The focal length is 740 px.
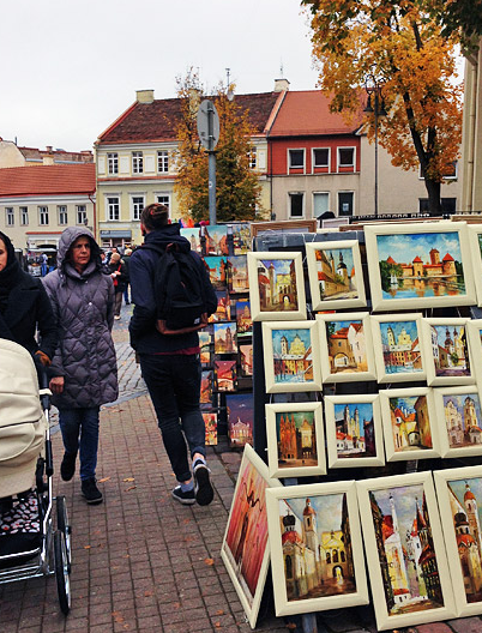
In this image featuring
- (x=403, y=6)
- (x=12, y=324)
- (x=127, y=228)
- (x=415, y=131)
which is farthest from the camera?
(x=127, y=228)

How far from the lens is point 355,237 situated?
4146 millimetres

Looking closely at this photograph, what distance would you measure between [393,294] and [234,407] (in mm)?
3220

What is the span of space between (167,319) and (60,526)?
64.3 inches

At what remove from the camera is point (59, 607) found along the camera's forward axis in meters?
4.16

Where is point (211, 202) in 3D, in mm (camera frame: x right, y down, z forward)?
(-347, -1355, 8728)

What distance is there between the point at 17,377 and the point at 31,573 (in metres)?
1.06

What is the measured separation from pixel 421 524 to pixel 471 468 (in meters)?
0.39

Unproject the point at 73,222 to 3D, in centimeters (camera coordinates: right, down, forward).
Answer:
(-1348, -759, 5969)

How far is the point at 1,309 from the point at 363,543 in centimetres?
293

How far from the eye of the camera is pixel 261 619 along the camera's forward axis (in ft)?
12.7

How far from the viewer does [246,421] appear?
6944 millimetres

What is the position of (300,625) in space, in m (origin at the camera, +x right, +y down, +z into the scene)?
(0.30, 1.58, 3.76)

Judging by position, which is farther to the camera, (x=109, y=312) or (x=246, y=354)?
(x=246, y=354)

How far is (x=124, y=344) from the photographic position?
50.6 feet

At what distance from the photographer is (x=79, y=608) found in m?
4.12

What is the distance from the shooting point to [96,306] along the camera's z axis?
567 centimetres

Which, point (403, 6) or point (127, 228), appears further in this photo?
point (127, 228)

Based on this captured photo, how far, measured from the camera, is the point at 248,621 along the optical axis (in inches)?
150

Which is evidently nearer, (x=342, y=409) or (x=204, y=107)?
(x=342, y=409)

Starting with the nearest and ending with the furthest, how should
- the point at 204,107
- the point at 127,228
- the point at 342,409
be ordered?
the point at 342,409
the point at 204,107
the point at 127,228

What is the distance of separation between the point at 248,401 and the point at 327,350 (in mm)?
3118

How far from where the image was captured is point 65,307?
5.58 metres
